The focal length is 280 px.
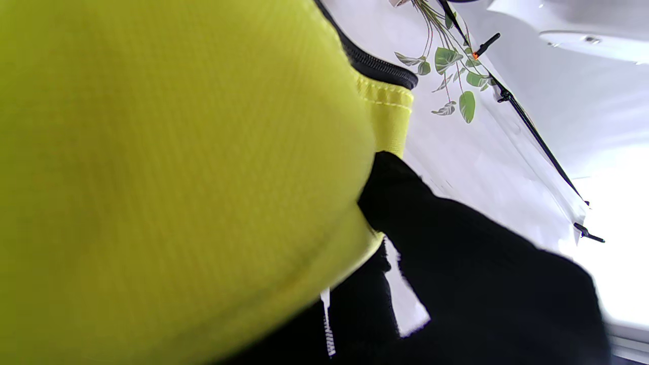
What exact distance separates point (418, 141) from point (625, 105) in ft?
2.037

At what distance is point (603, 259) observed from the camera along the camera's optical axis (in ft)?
3.435

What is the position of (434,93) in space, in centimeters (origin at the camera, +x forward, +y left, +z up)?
(81.2, -35.9, 26.0)

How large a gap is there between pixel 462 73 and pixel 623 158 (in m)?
0.556

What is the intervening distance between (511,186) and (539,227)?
0.472 feet

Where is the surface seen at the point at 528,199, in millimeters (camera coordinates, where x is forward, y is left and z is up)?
(833, -656, -54)

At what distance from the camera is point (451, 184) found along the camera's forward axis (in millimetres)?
725

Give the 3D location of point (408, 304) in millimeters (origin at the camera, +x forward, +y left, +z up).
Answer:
(598, -208, -267)

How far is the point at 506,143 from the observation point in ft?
2.861

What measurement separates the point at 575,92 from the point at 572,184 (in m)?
0.342

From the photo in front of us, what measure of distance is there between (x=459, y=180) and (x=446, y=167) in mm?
50

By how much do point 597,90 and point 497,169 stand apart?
1.175 feet

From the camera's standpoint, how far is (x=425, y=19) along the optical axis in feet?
2.841

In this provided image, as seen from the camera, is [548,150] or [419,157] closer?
[419,157]

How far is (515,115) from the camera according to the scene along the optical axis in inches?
36.28

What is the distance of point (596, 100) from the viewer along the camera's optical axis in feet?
2.625

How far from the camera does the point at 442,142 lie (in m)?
0.763

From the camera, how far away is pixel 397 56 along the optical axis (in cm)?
79.7

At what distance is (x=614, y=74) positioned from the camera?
2.439ft
